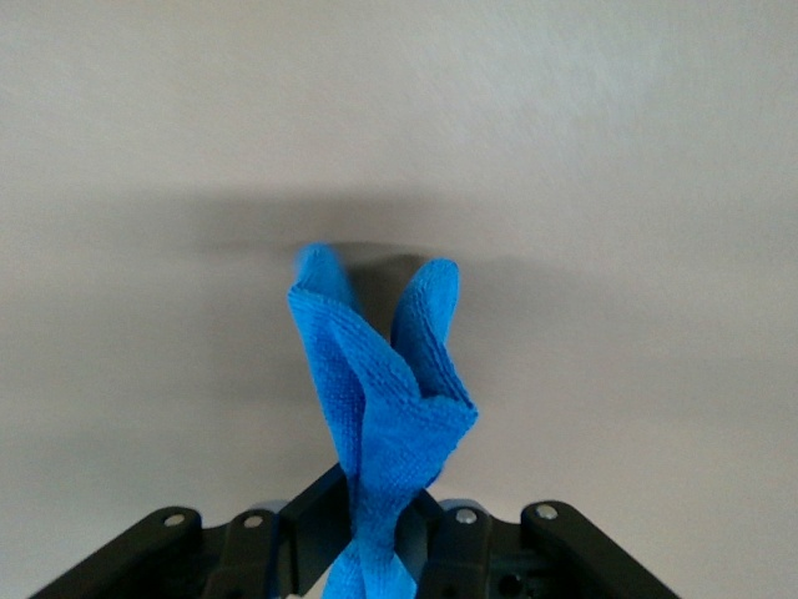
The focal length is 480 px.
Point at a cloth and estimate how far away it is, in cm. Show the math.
Position in the image: (397, 408)
Edges: (329, 425), (475, 408)
Span in pixels = √((475 - 329)² + (425 - 408)²) = 147 px
Physical span ≈ 4.6 cm
Distance = focal length × physical span / span in pixels = 480 × 4.6 / 147 = 15.0 cm
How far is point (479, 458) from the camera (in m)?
0.288
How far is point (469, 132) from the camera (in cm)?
23.3
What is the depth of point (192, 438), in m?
0.297
